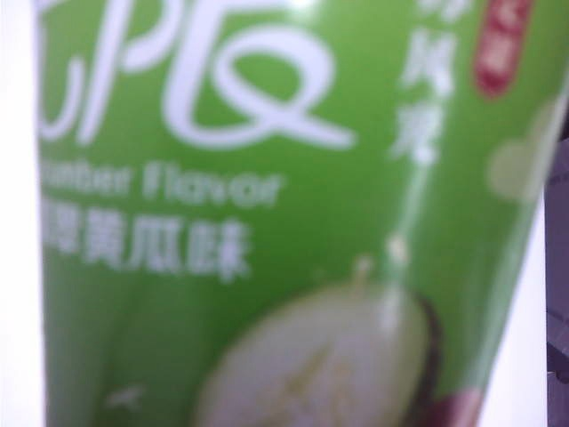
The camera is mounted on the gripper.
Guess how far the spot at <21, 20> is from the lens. 32.2 cm
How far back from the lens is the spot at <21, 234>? 32.1 cm
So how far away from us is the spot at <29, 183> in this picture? 32.1 cm
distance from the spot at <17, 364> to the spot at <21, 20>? 27.5 cm
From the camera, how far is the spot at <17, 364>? 32.2 cm
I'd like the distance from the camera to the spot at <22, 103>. 32.0 cm
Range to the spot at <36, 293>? 32.1 cm
